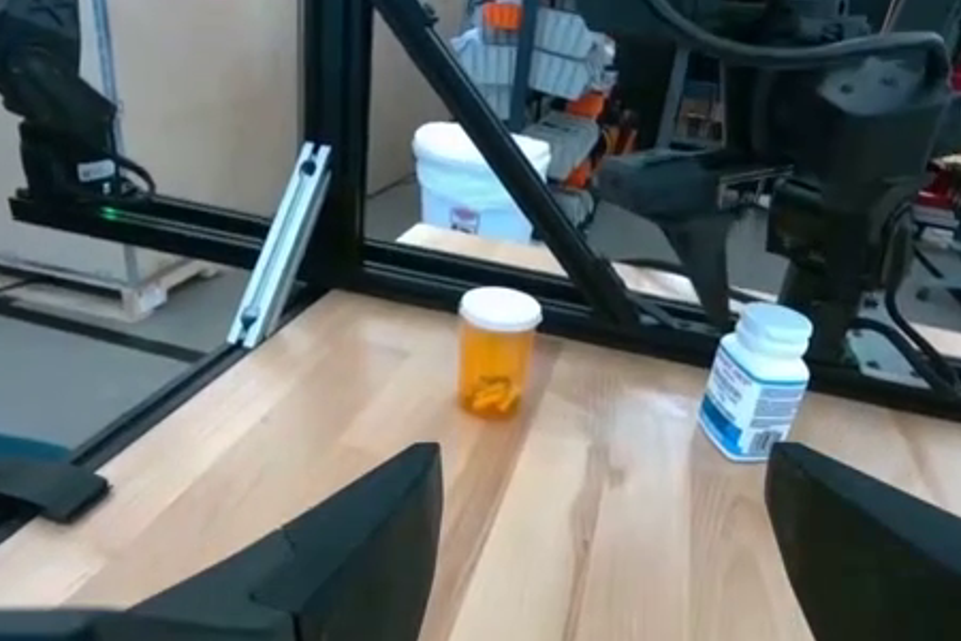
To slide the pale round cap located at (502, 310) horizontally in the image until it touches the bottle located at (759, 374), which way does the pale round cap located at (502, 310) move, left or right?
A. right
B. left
A.
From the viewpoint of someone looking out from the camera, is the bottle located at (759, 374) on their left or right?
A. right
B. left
A.
